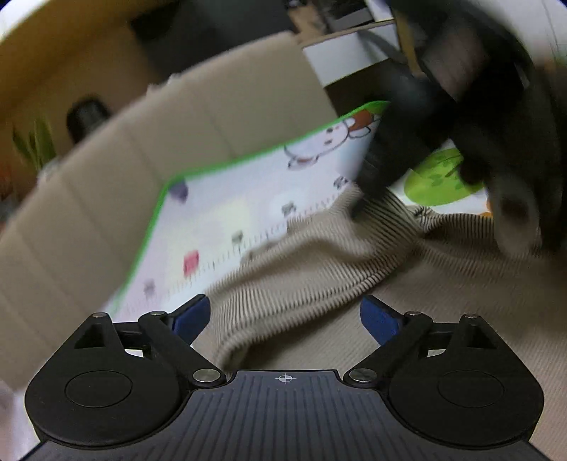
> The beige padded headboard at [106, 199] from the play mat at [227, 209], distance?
Best guess: 29.4 cm.
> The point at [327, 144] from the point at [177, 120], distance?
Best guess: 35.6 cm.
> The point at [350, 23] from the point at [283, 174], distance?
Best guess: 121.4 cm.
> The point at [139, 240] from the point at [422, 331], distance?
Best guess: 62.1 cm.
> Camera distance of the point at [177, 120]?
Approximately 54.3 cm.
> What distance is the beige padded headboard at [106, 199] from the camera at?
That's 50.6 cm.
